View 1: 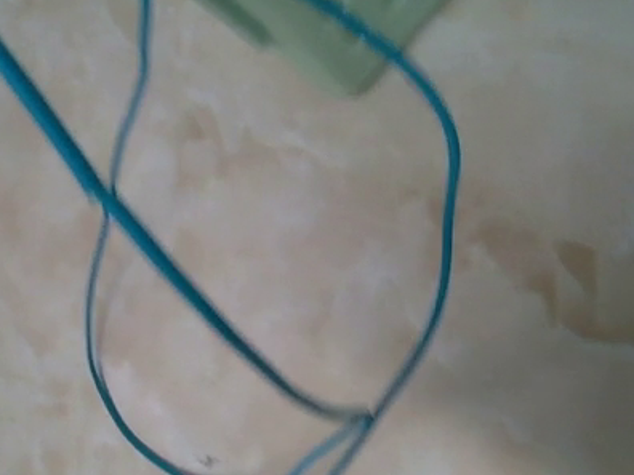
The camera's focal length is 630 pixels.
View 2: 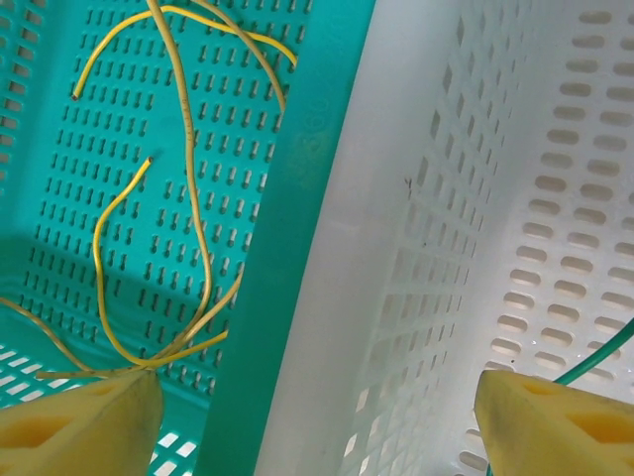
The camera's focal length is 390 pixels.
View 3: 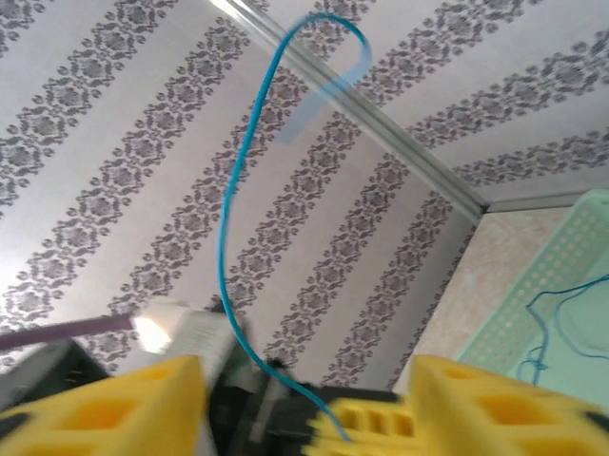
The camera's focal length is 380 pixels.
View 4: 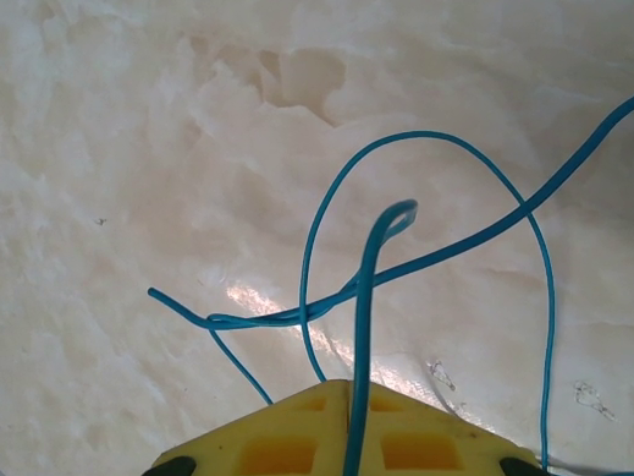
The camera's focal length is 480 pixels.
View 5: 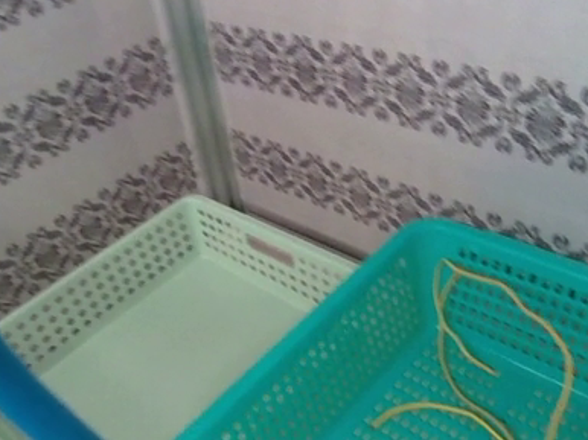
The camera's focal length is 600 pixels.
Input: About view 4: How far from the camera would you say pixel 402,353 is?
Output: About 189 millimeters.
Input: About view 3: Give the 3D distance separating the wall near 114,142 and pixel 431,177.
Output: About 606 millimeters.
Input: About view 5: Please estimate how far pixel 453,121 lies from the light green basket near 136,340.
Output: About 379 millimeters.
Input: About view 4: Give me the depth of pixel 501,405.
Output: About 176 millimeters.
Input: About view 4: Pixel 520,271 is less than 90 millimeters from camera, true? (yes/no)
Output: No.
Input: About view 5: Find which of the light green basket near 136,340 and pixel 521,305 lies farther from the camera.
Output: The light green basket near 136,340.
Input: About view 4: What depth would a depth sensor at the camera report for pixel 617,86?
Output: About 149 millimeters.
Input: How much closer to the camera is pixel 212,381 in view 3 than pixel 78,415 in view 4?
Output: 150 millimeters.
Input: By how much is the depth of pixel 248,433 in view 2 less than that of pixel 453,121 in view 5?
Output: 450 millimeters.
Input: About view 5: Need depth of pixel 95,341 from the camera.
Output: About 620 millimeters.
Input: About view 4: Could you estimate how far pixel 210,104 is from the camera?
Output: About 212 millimeters.
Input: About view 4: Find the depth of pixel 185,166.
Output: About 222 millimeters.
